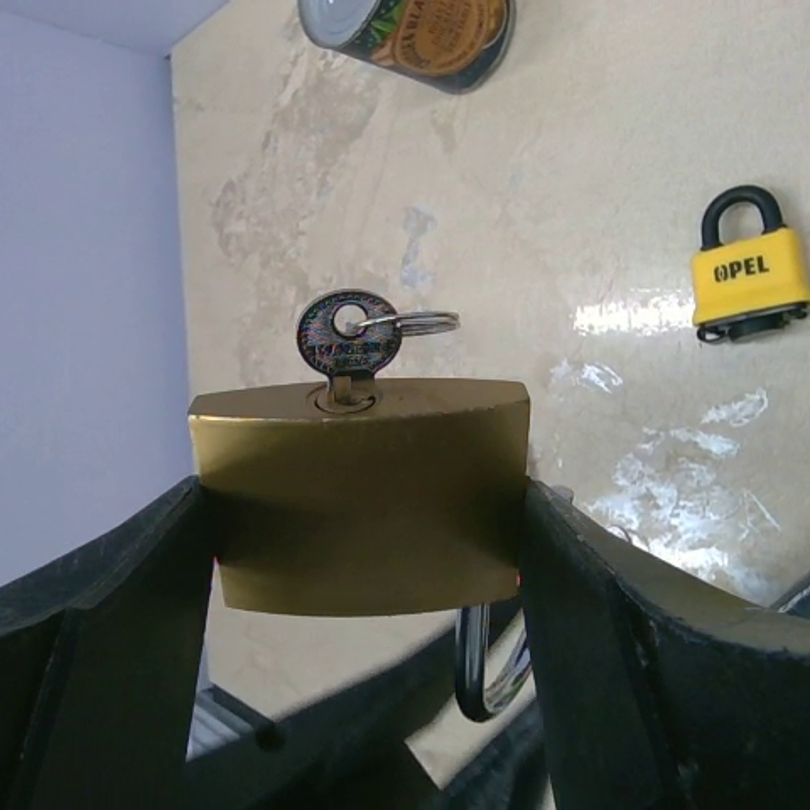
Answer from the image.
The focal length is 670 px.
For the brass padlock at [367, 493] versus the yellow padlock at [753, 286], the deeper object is the yellow padlock.
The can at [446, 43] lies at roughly 37 cm from the camera.
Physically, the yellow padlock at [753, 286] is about 7 cm in length.
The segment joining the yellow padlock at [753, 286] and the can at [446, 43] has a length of 22 cm.
